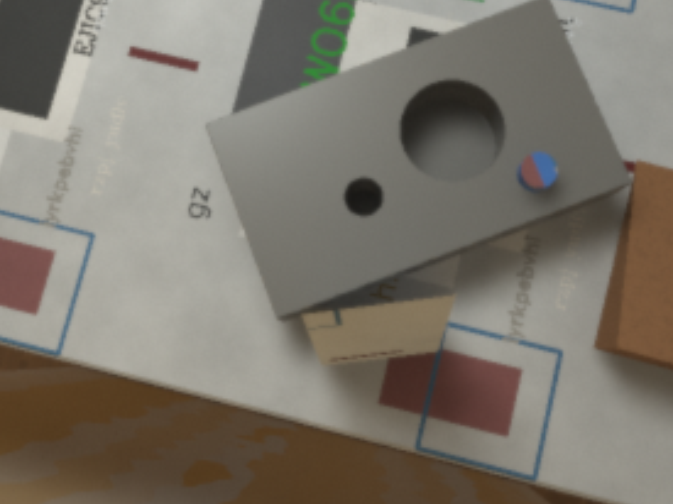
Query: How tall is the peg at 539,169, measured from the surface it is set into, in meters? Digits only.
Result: 0.01
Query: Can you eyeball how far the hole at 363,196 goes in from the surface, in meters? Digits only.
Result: 0.03
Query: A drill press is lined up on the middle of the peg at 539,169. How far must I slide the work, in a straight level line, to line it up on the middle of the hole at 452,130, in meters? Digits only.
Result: 0.04
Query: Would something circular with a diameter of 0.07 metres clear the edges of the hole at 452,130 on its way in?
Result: nope
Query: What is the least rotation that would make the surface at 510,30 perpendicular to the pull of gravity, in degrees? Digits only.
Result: 0
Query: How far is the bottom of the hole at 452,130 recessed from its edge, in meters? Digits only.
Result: 0.03
